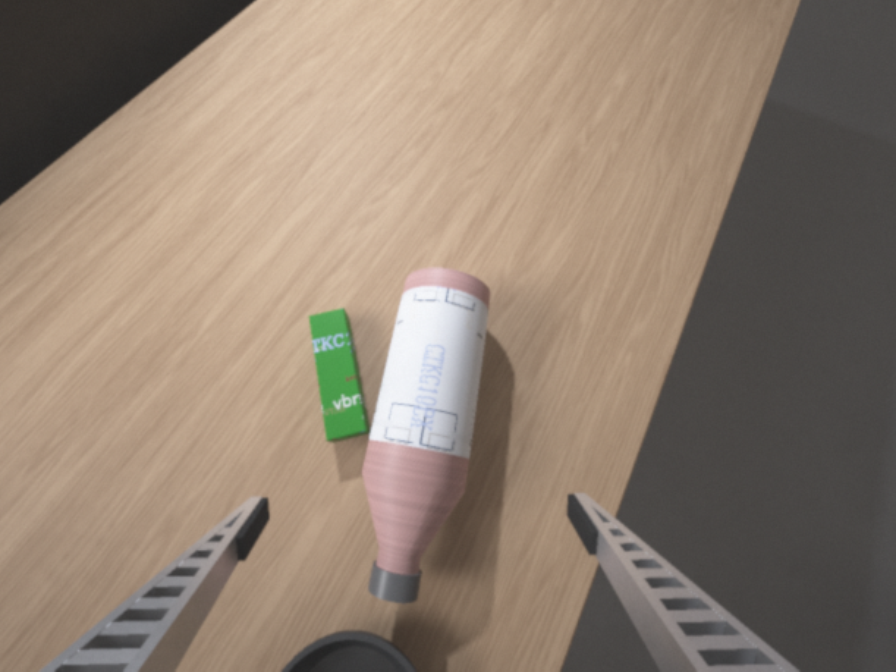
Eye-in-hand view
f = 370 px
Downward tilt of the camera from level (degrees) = 71
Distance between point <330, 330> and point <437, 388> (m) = 0.11
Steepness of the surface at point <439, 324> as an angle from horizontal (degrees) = 1
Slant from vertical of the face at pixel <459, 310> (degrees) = 70
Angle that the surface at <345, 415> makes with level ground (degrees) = 0
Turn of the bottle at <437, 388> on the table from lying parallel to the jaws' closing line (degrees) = 79
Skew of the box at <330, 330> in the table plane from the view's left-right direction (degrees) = 75
